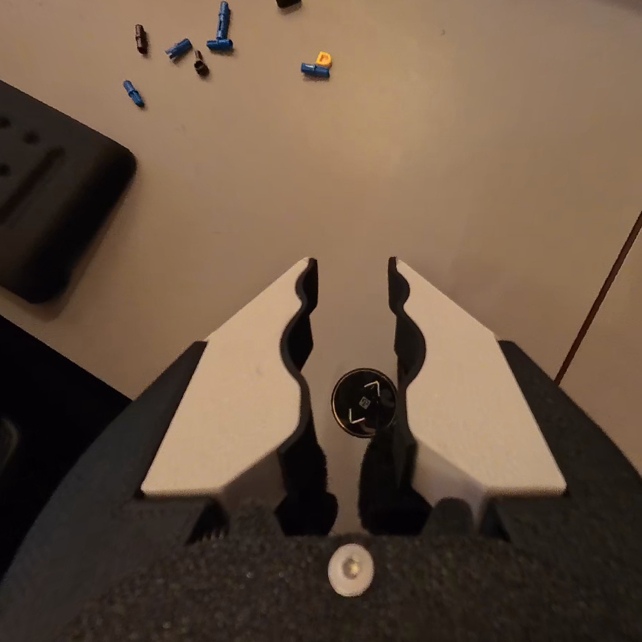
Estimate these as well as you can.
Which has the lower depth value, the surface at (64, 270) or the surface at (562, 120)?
surface at (562, 120)
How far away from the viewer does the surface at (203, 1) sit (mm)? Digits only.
238
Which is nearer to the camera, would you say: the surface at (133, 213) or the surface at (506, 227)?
surface at (506, 227)
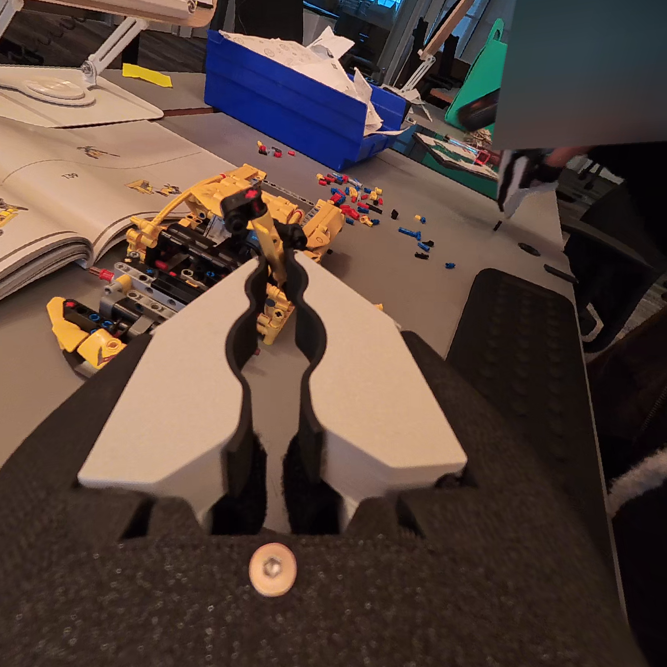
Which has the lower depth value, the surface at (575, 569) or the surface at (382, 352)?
surface at (575, 569)
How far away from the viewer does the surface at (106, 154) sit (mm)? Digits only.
356
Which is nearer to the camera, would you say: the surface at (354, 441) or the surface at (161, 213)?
surface at (354, 441)
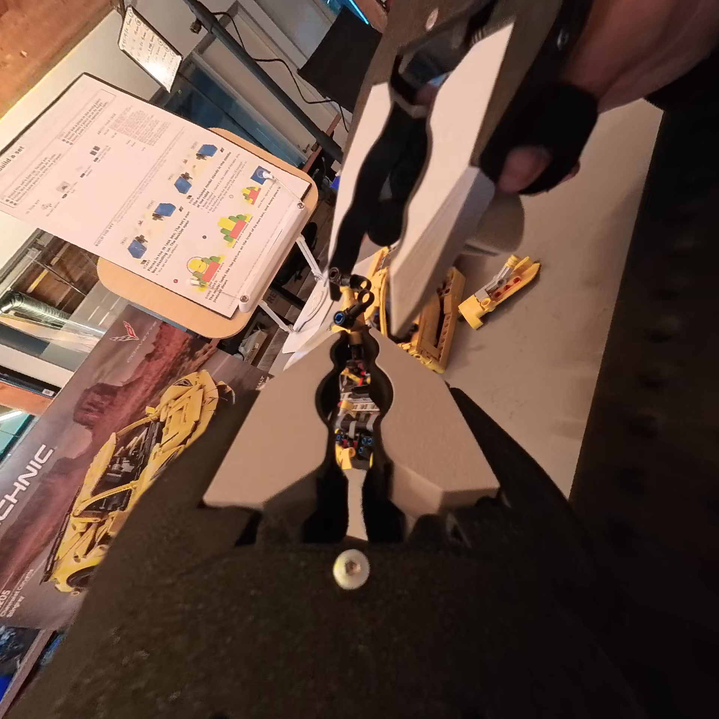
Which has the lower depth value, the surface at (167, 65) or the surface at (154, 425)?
surface at (154, 425)
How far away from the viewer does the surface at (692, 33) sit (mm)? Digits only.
116
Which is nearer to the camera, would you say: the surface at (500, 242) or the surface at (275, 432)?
surface at (275, 432)
